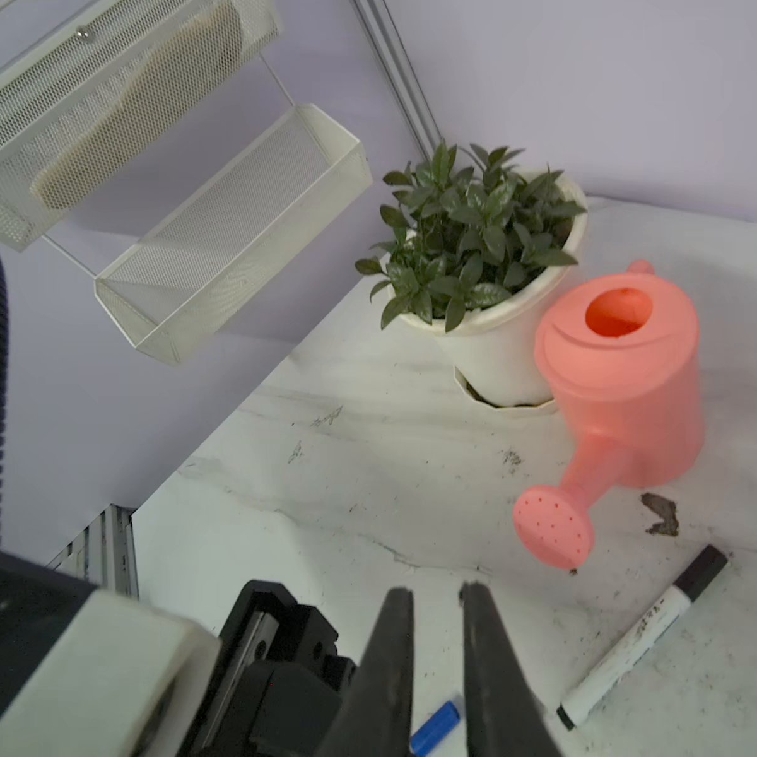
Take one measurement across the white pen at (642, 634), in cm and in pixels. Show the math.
True size ~ 13.7 cm
Opposite edges: (562, 722), (719, 551)
Size in the image = sqrt((719 - 562)**2 + (722 - 551)**2) = 232 px
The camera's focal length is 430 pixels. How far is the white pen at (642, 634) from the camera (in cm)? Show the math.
Distance = focal length * true size / size in the image = 430 * 13.7 / 232 = 25.4 cm
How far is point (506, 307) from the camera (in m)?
0.28
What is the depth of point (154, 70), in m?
0.37
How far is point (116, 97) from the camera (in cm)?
36.6
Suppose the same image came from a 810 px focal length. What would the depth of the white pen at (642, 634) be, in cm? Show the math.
Distance = focal length * true size / size in the image = 810 * 13.7 / 232 = 47.8 cm
